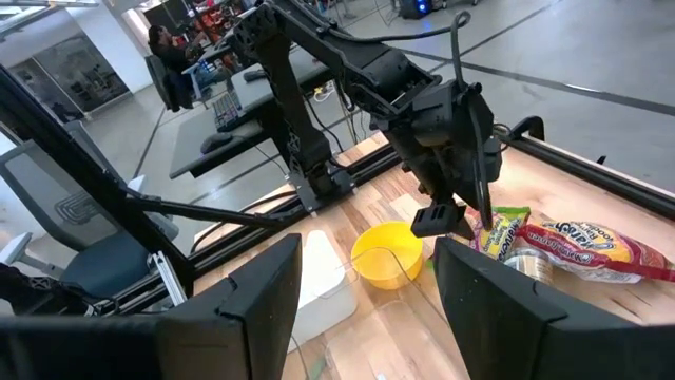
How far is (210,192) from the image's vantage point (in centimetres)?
297.7

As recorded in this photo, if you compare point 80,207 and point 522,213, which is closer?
point 522,213

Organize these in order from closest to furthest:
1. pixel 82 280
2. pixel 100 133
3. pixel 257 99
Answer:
pixel 257 99
pixel 82 280
pixel 100 133

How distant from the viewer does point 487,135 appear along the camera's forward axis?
0.367m

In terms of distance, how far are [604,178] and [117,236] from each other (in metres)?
2.117

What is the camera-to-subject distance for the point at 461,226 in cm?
44.3

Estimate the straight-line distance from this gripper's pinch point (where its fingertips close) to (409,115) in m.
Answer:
0.304

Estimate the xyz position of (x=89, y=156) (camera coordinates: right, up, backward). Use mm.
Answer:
(-427, 59, -583)

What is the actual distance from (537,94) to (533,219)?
2223 millimetres

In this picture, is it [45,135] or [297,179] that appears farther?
[297,179]

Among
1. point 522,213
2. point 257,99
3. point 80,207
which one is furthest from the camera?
point 80,207

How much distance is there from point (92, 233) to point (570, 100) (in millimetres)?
2966

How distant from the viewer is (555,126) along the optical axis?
6.641 ft

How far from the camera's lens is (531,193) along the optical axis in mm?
585

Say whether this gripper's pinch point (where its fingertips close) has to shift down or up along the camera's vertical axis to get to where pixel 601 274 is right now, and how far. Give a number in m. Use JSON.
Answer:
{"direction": "down", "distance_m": 0.079}

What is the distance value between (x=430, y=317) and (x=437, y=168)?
21.3 centimetres

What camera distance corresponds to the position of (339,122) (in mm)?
3003

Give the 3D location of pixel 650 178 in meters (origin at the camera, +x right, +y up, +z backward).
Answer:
(1.399, 0.055, -1.515)

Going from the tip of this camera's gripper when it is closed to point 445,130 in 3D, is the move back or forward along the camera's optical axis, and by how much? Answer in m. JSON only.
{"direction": "forward", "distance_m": 0.239}

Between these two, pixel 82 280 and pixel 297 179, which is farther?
pixel 82 280

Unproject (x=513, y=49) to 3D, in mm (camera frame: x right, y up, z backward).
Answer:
(1562, 1263, -3017)

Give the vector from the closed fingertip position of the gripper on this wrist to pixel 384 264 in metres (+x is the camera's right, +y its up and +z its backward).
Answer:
(0.064, -0.098, -0.436)

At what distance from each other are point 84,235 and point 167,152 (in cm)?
236.0

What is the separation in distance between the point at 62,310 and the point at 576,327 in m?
0.907

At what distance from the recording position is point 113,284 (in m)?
1.514

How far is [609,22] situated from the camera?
8.907ft

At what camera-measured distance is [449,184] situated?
43.1cm
